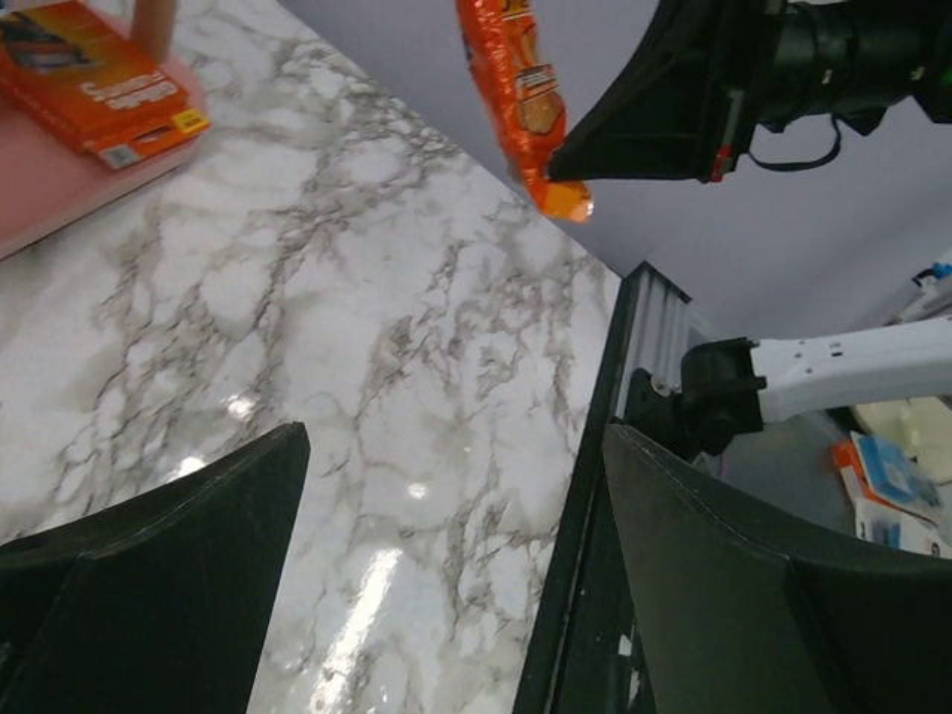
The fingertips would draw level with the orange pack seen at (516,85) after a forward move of 21 centimetres.
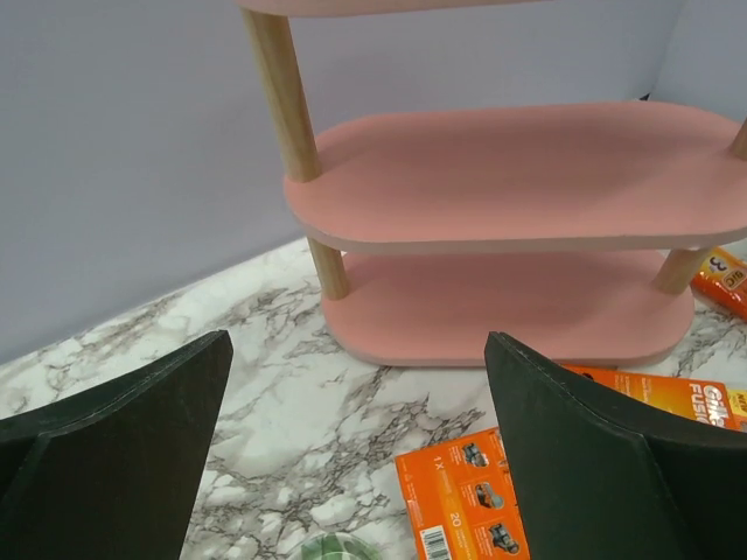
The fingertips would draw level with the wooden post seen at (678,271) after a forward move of 22 centimetres.
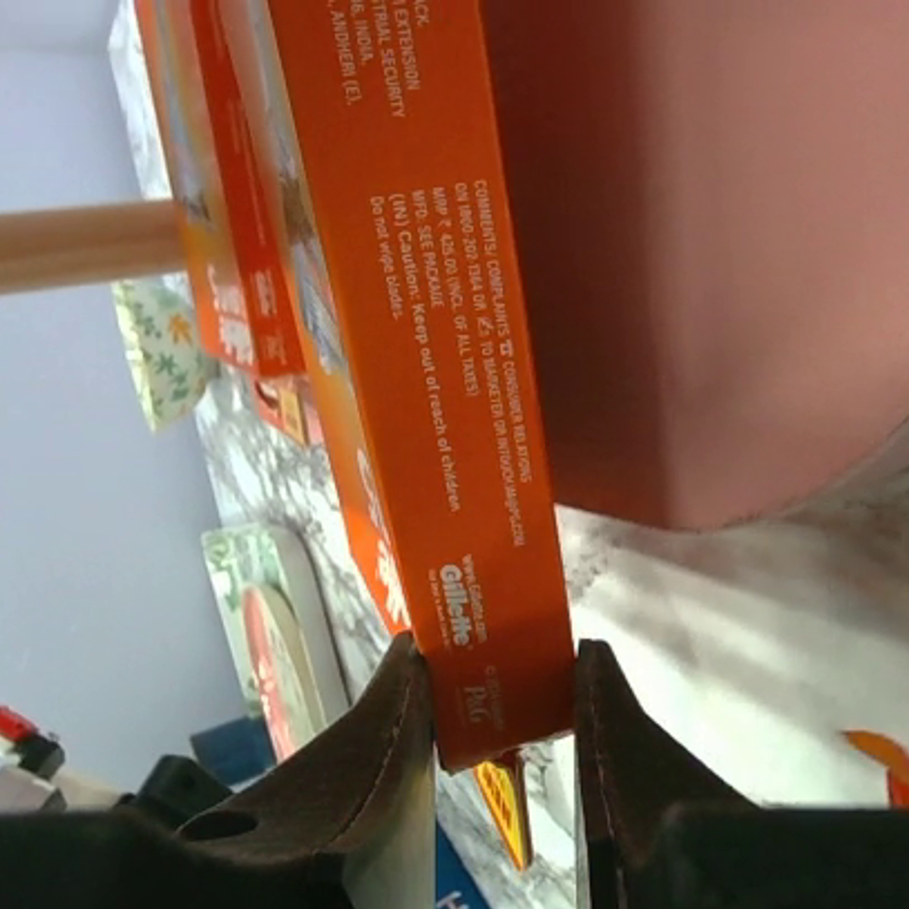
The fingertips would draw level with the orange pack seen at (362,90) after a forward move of 3 centimetres.
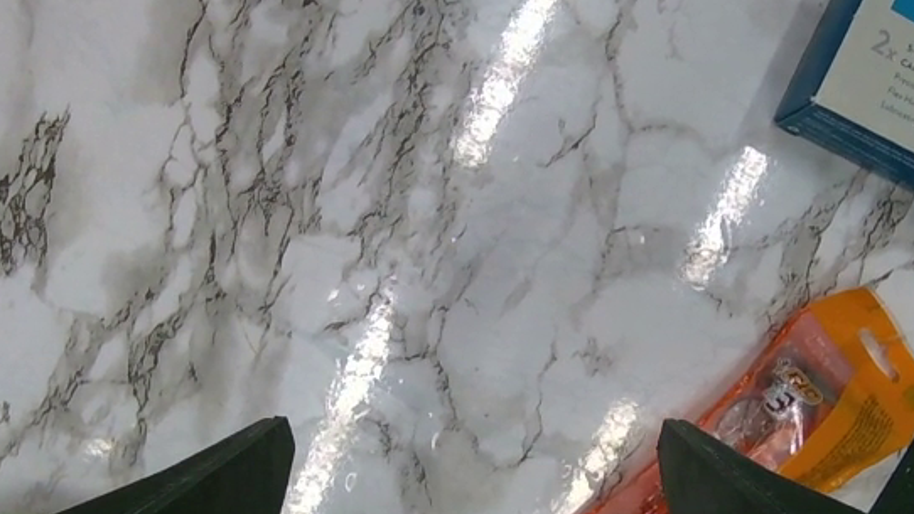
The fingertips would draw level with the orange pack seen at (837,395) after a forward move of 8 centimetres.
